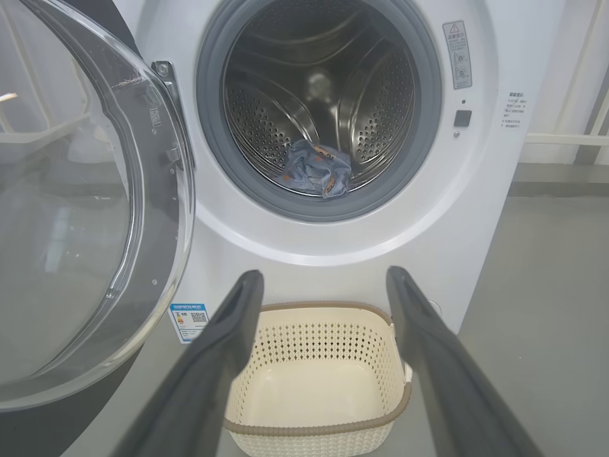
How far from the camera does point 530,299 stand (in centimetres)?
71.2

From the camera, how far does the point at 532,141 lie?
4.097 ft

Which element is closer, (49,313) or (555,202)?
(49,313)

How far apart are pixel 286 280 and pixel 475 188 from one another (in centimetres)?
33.6

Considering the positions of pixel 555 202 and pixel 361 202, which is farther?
pixel 555 202

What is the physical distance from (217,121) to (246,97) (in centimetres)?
28.1

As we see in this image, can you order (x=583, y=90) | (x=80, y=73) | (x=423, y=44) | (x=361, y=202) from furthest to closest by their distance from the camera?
(x=583, y=90) → (x=361, y=202) → (x=423, y=44) → (x=80, y=73)

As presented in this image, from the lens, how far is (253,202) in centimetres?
48.0

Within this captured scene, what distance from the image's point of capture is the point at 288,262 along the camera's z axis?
1.694 feet

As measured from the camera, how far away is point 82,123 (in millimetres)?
268

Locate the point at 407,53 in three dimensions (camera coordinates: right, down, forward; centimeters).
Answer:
(13.0, -22.0, 36.8)

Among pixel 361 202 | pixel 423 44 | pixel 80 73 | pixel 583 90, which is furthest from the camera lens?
pixel 583 90

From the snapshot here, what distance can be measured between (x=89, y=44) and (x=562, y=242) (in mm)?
1235

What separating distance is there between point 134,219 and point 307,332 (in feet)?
1.187

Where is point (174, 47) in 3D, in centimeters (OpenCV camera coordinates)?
(-15.5, -21.6, 37.0)

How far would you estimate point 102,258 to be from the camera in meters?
0.311

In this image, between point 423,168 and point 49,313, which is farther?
point 423,168

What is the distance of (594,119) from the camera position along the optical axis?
1.165 metres

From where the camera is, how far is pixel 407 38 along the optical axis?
34.8 cm

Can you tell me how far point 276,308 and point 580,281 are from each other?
823 mm

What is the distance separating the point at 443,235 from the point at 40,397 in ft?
1.586

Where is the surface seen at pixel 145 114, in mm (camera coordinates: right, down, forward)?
(-151, -109, 302)

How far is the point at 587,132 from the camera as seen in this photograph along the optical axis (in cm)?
119.8
